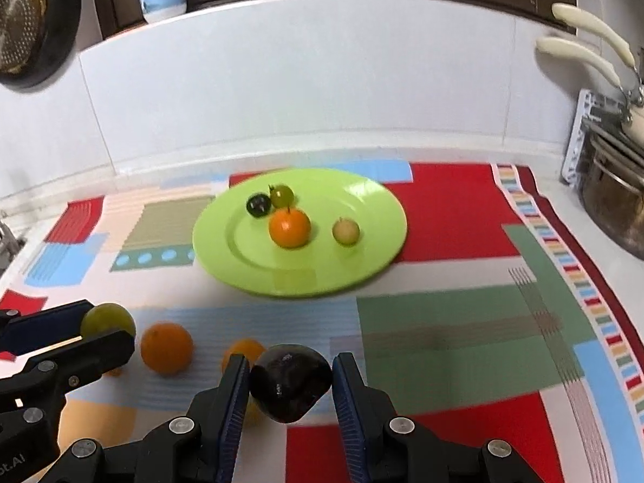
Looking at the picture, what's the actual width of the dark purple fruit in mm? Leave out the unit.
26
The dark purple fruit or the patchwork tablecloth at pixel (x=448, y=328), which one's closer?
dark purple fruit
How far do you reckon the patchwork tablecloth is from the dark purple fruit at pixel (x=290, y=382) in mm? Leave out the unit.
181
